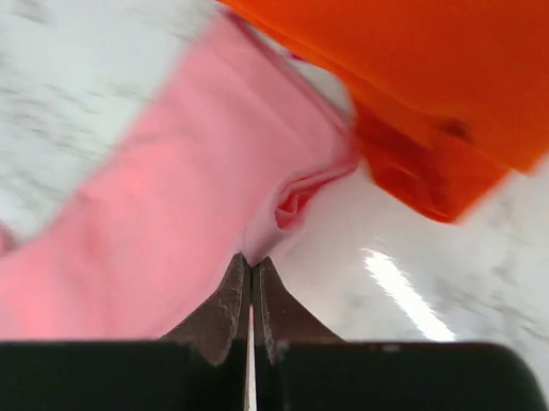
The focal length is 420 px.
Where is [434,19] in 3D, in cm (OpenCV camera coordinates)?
(5.9, -6.8, 15.4)

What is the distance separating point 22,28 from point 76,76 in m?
0.084

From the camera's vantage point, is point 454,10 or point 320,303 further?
point 320,303

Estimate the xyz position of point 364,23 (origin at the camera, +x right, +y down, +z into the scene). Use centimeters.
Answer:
(3.5, -7.2, 16.6)

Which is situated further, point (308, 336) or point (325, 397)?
point (308, 336)

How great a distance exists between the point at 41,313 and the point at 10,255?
0.071 meters

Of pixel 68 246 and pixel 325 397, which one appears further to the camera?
pixel 68 246

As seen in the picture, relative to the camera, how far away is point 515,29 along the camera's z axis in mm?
143

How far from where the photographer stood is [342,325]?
0.824 ft

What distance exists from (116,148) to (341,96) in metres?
0.186

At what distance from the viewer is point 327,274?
0.250 meters

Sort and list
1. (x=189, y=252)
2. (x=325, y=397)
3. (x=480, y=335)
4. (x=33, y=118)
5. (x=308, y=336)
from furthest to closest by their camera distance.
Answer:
(x=33, y=118)
(x=189, y=252)
(x=480, y=335)
(x=308, y=336)
(x=325, y=397)

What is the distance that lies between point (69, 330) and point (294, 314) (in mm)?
392

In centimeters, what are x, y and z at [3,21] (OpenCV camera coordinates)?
(-24.8, -16.9, 36.9)

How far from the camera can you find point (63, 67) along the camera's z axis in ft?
1.109

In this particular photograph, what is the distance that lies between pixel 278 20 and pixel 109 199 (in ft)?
0.738

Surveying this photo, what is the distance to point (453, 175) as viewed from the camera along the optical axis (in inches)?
7.53

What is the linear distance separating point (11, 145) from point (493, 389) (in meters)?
0.461

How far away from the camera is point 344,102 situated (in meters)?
0.229

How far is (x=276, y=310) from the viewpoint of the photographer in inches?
3.70

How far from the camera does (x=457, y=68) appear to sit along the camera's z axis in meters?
0.151

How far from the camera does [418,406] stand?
1.23 inches

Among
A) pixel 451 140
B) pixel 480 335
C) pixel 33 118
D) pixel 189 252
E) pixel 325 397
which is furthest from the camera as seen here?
pixel 33 118
